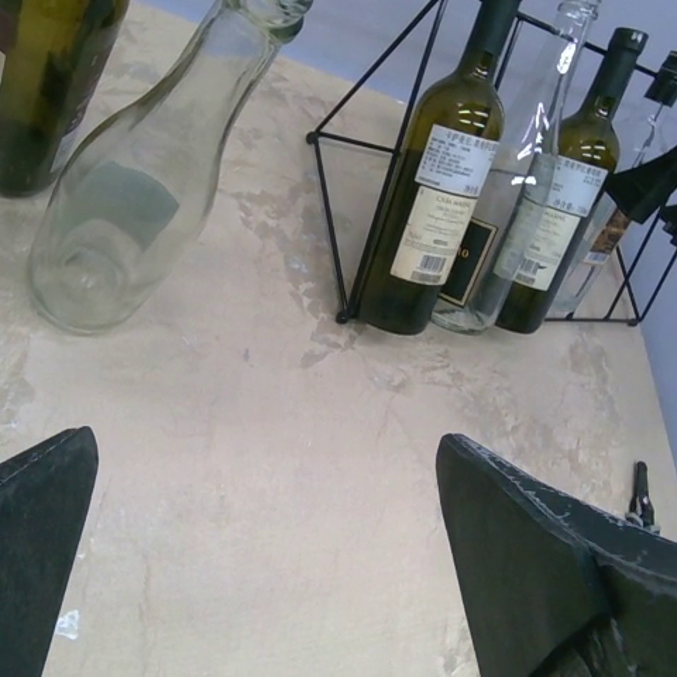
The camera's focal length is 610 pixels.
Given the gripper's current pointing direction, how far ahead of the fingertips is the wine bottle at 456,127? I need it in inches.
14.0
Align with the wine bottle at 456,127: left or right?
right
